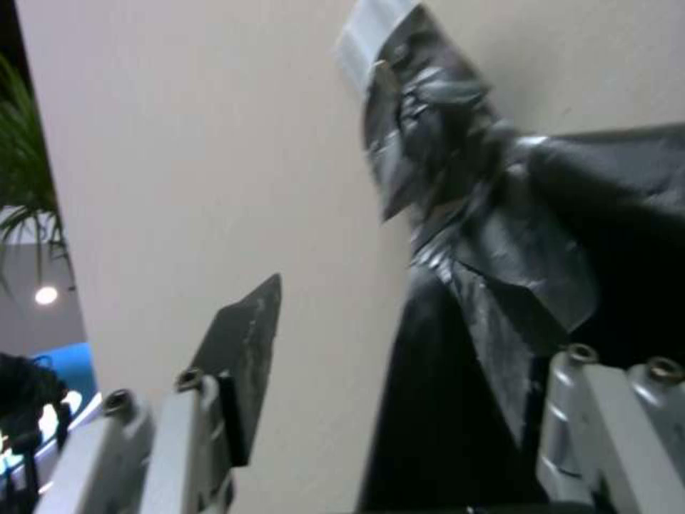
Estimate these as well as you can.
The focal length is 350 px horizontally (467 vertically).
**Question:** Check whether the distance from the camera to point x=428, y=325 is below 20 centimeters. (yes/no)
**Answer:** Yes

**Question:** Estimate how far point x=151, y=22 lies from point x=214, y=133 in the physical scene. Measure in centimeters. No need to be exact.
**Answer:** 14 centimeters

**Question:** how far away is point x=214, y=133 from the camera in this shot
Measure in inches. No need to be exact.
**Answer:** 11 inches

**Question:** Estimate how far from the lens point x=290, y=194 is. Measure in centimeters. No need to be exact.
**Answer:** 22 centimeters

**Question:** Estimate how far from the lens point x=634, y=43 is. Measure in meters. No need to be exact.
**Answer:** 0.11 meters

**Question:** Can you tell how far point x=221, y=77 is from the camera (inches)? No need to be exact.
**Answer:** 10 inches

